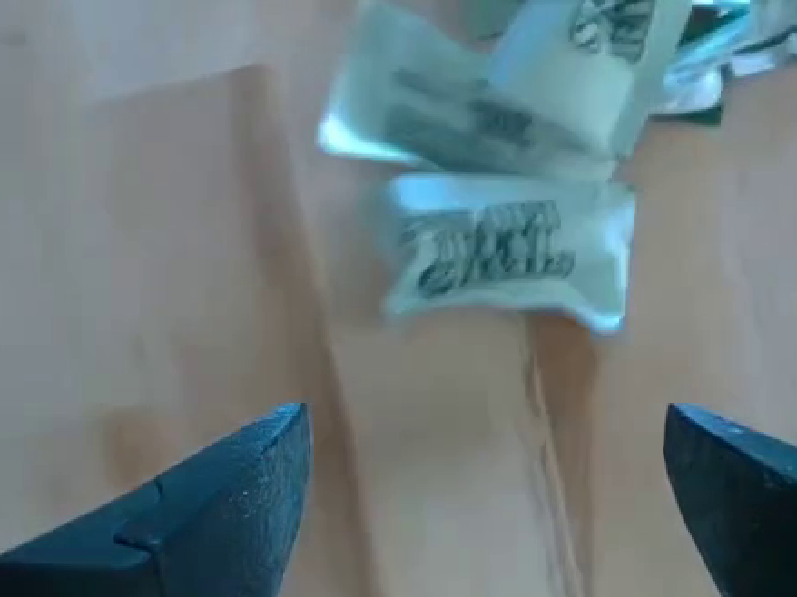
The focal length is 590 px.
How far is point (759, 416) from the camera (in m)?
0.129
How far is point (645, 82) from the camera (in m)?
0.108
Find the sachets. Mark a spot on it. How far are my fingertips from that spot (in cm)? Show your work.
Where the fingertips would meet: pixel (496, 426), depth: about 10.9 cm
Sachets: pixel (512, 253), depth: about 12.2 cm
Ahead = object depth - fingertip depth = 12.2 - 10.9 = 1.3 cm
Right of the fingertips: about 0.5 cm
Down from the fingertips: about -3.3 cm
Total distance = sqrt(ahead^2 + right^2 + down^2) = sqrt(1.3^2 + 0.5^2 + (-3.3)^2) = 3.6 cm
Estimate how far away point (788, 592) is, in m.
0.075
